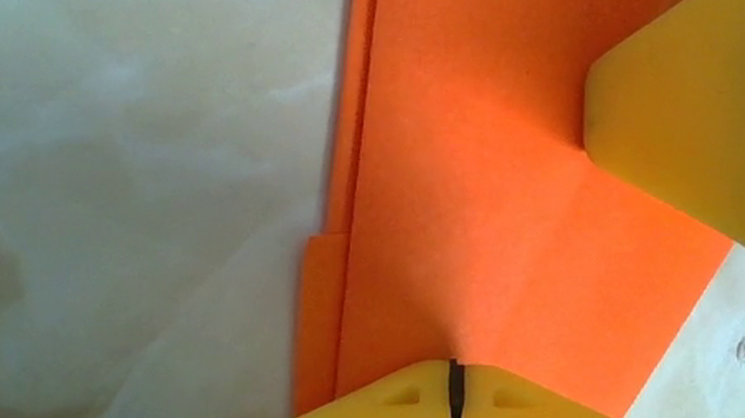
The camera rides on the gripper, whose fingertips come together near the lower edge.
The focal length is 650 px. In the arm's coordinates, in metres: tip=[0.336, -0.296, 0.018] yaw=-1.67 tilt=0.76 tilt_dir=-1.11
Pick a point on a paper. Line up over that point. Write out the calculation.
Paper: at (479, 190)
Spot straight below the gripper: (440, 390)
Gap right in the picture ≈ 0.005 m
Gap up in the picture ≈ 0.030 m
Picture right, in the arm's axes = (cos(yaw), sin(yaw)) = (cos(-1.67), sin(-1.67)) = (-0.099, -0.995)
Picture up, in the arm's axes = (-sin(yaw), cos(yaw)) = (0.995, -0.099)
Move = gap right × picture right + gap up × picture up = 0.005 × (-0.099, -0.995) + 0.030 × (0.995, -0.099) = (0.029, -0.008) m
Goal = tip + move = (0.336, -0.296) + (0.029, -0.008) = (0.365, -0.304) m
Distance to move = √(0.029² + (-0.008)²) = 0.030 m
Lined up to begin with (within 0.02 m)? 0.030 ≥ 0.02, so no
